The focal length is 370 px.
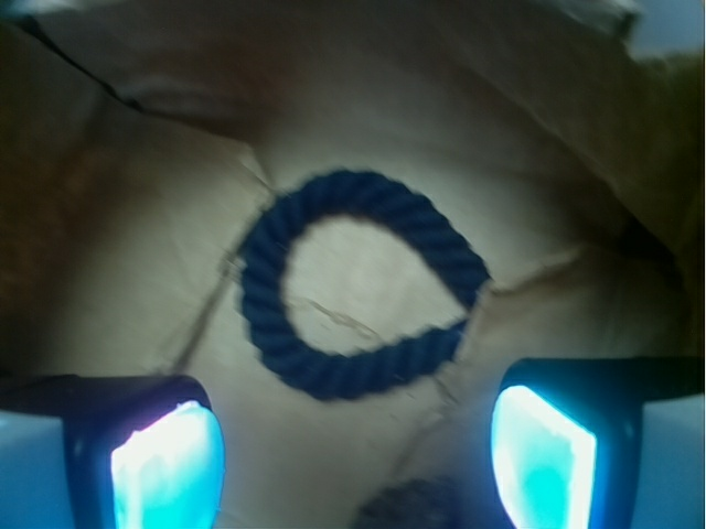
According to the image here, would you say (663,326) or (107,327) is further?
(107,327)

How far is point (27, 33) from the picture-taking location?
0.387 feet

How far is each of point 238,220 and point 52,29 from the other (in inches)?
3.91

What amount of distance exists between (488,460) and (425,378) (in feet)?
0.119

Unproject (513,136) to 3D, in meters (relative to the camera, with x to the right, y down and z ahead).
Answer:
(0.066, -0.049, 0.131)

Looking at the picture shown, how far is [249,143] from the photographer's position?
0.165 metres

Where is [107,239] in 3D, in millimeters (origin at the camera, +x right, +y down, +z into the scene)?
(-110, -15, 171)

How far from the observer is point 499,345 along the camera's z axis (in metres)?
0.127

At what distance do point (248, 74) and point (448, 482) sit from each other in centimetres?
18.0

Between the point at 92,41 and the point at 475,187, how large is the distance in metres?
0.158

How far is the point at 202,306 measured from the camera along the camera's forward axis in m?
0.154

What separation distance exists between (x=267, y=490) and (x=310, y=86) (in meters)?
0.164

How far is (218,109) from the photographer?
169 mm

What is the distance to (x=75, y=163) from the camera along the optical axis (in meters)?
0.170

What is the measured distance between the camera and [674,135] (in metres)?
0.068

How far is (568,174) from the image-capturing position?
0.130m

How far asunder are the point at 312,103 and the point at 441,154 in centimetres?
5.9

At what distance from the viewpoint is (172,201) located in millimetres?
169

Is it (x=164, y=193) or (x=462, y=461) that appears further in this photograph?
(x=164, y=193)

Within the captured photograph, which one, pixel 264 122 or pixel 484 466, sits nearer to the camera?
pixel 484 466

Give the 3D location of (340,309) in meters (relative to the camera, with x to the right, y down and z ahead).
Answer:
(0.002, 0.016, 0.149)
